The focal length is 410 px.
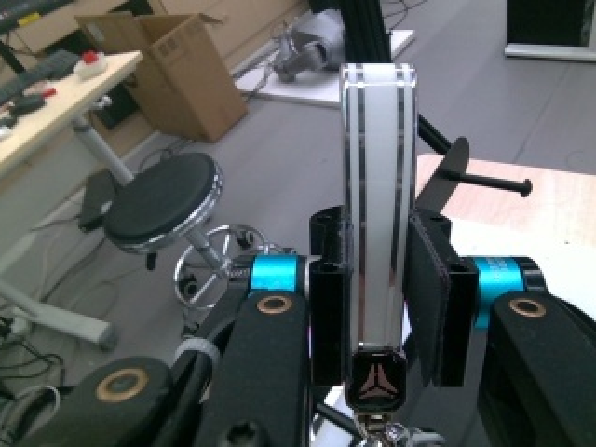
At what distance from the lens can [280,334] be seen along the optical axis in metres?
0.064

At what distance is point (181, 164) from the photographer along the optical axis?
1128mm

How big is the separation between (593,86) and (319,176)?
1113 mm

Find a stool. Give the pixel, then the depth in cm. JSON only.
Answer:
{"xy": [161, 198], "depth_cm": 104.4}

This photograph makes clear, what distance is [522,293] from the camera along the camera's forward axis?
7.0 cm

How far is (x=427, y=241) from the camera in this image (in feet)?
0.276

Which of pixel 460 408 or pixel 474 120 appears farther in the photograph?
pixel 474 120

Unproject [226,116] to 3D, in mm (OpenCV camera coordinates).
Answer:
(-376, -573, 2208)

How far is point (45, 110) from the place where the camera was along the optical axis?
1234mm

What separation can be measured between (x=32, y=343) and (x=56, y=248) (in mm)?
534

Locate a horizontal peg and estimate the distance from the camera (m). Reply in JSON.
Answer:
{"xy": [490, 183], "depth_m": 0.195}

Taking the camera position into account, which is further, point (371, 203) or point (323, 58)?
point (323, 58)

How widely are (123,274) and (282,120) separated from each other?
1.047 metres

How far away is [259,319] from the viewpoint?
0.223 ft

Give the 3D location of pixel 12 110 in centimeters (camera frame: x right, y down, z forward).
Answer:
(-82.1, -32.6, 124.8)

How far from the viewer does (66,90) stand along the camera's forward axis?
131.7 cm

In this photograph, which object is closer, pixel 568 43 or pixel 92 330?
pixel 92 330

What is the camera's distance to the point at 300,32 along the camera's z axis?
2.168 meters

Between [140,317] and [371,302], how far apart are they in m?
1.489

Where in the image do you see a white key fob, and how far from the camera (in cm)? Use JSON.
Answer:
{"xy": [380, 177], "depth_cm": 8.8}
